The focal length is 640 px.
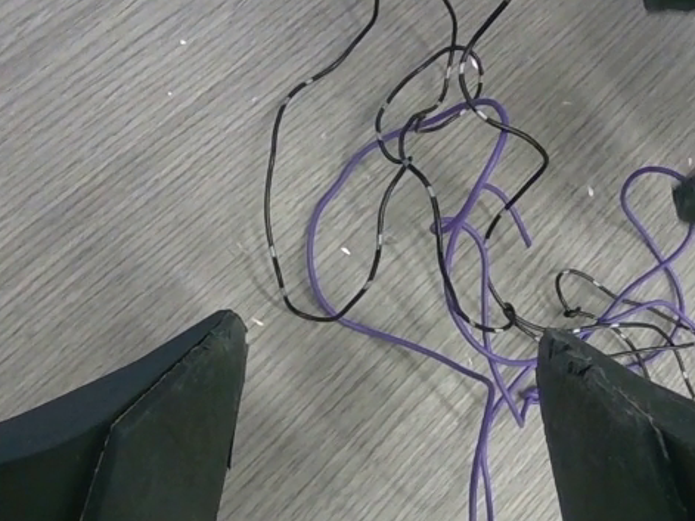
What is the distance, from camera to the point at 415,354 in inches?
8.10

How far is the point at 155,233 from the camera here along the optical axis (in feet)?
0.616

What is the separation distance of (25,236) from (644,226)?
0.674 ft

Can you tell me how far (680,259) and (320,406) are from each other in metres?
0.149

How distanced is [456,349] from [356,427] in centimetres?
4.2

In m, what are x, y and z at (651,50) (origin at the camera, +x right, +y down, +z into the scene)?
(0.118, -0.081, 0.237)

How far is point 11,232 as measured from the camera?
178 millimetres

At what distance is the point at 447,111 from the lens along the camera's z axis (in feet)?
0.700

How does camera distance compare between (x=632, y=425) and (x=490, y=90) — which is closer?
(x=632, y=425)

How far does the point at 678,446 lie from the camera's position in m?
0.073

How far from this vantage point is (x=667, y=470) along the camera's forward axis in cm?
7.4

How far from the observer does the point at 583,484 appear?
0.108 metres

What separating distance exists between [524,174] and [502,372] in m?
0.069

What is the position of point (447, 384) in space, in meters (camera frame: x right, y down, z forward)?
(0.033, 0.041, 0.208)

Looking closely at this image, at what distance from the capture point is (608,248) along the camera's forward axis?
0.745 feet

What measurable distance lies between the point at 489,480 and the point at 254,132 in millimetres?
136

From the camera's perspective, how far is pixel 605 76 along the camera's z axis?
0.231 m

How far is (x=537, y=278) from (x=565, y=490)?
0.357 feet

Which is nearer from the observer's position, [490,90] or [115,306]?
[115,306]

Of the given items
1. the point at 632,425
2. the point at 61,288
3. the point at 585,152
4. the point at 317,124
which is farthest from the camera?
the point at 585,152

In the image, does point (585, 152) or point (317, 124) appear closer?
point (317, 124)

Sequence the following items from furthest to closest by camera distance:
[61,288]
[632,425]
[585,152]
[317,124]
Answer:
[585,152] > [317,124] > [61,288] > [632,425]

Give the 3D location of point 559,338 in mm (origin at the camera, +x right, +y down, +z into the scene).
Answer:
(45, 17, 132)
